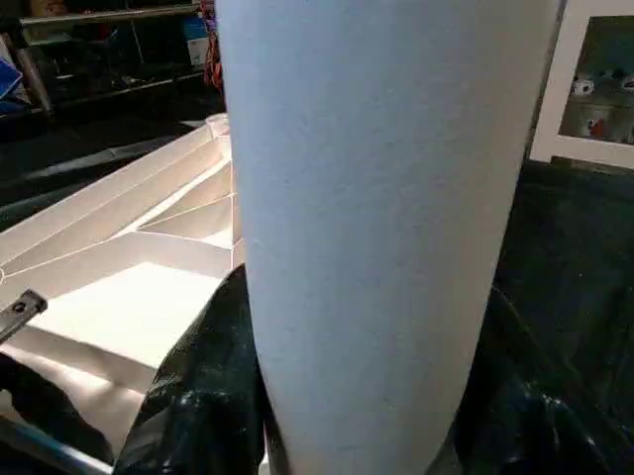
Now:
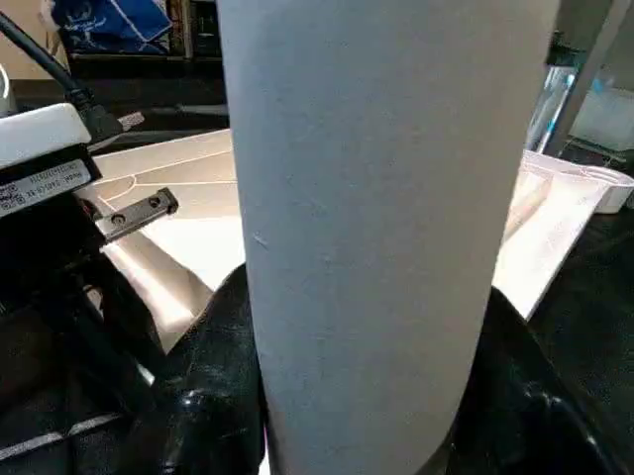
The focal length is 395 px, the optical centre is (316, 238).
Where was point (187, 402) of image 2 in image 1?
on the gripper
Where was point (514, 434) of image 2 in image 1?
on the gripper
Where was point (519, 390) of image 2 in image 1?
on the gripper
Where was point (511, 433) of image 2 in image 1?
on the gripper
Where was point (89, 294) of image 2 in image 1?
out of view
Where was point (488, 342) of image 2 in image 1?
on the gripper
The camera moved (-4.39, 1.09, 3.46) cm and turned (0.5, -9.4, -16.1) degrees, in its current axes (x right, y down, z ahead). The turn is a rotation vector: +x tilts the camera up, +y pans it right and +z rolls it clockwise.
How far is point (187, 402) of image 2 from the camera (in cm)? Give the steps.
In image 1: it moves with the camera, so can't triangulate
Depth by eye ≈ 5.8 cm
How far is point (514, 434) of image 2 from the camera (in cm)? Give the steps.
In image 1: it moves with the camera, so can't triangulate
Depth by eye ≈ 6.5 cm
